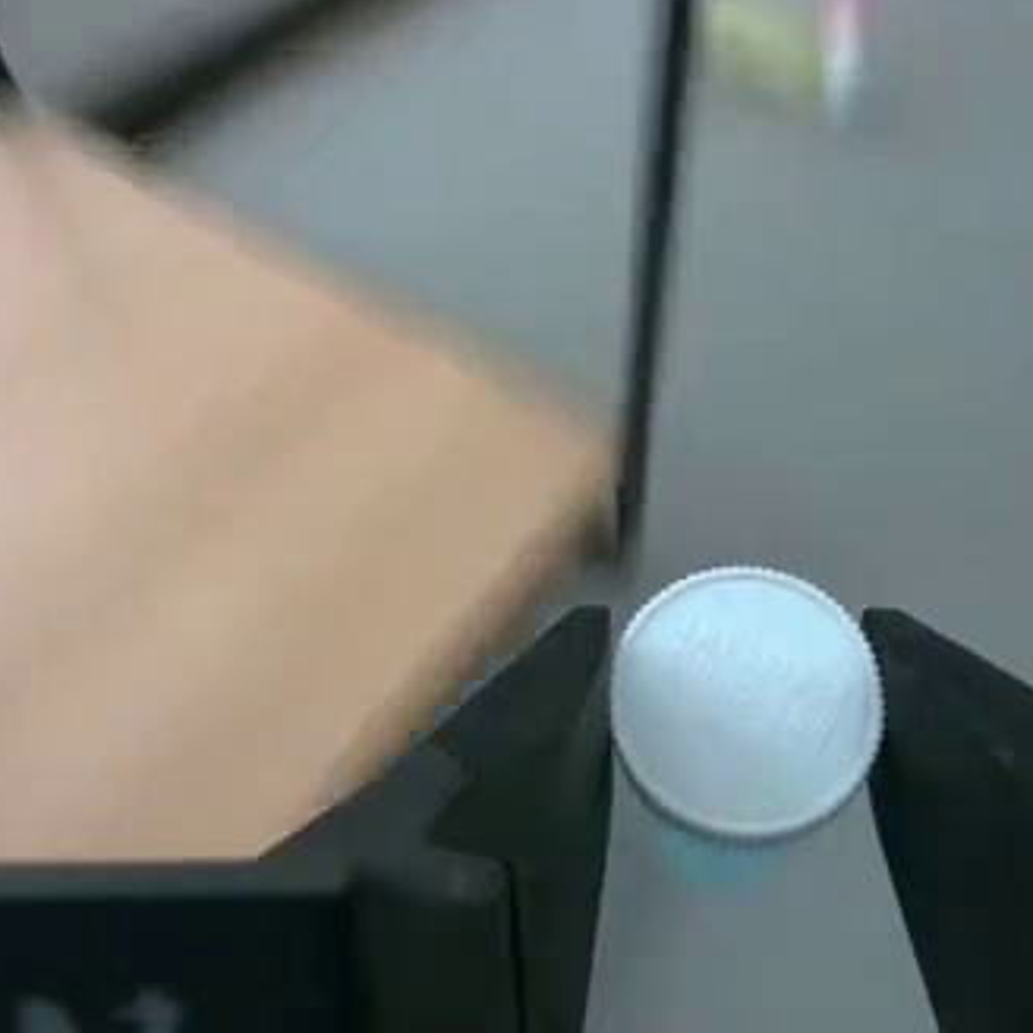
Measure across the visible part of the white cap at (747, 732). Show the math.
Physical size ≈ 2.5 cm
Endpoints: (747, 568), (747, 839)
Size in pixels = 839 − 568 = 271 px
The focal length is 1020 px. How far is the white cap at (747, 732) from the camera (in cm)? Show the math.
Distance = focal length × physical size / size in pixels = 1020 × 2.5 / 271 = 9.4 cm
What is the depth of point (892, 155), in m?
0.353
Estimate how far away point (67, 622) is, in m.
0.184
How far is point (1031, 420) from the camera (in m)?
0.285
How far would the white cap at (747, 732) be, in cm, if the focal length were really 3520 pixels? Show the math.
Distance = focal length × physical size / size in pixels = 3520 × 2.5 / 271 = 32.5 cm
